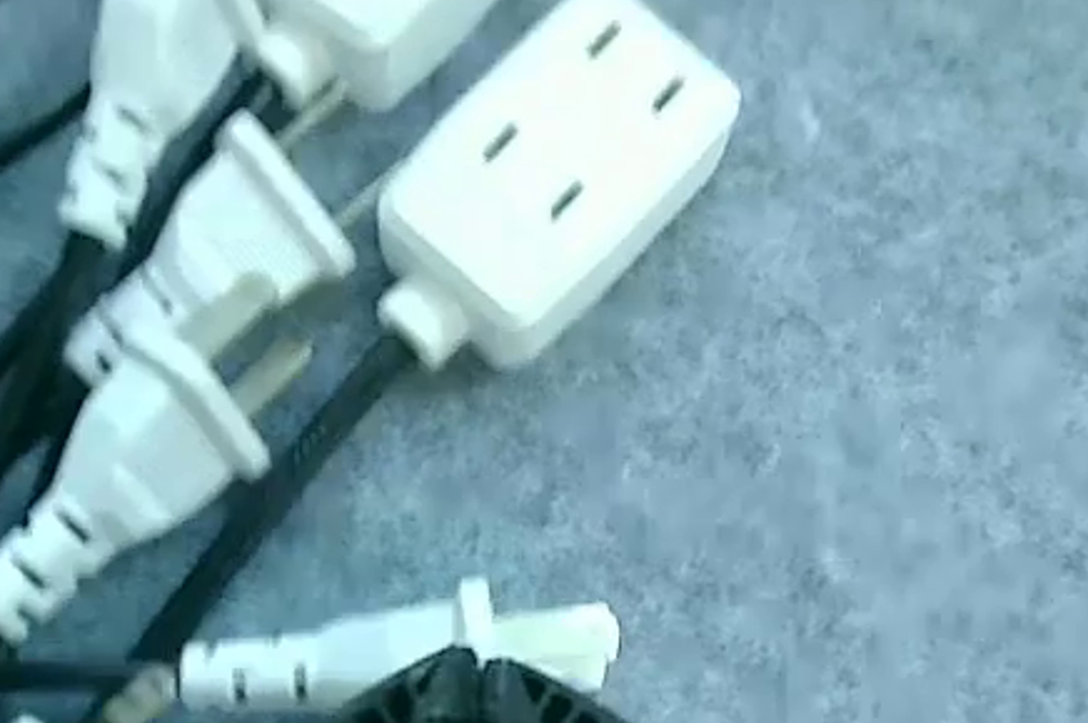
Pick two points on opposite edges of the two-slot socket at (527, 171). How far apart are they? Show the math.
Real size ≈ 3.1 cm
Edges: (457, 105), (628, 266)
Apparent size = √((628 − 457)² + (266 − 105)²) = 235 px
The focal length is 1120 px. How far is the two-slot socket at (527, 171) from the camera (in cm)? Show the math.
Distance from the camera = focal length × real size / apparent size = 1120 × 3.1 / 235 = 14.8 cm
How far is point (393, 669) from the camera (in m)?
0.129
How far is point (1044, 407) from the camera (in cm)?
16.8
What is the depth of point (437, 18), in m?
0.161
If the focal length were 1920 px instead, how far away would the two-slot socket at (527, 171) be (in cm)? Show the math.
Distance from the camera = focal length × real size / apparent size = 1920 × 3.1 / 235 = 25.3 cm
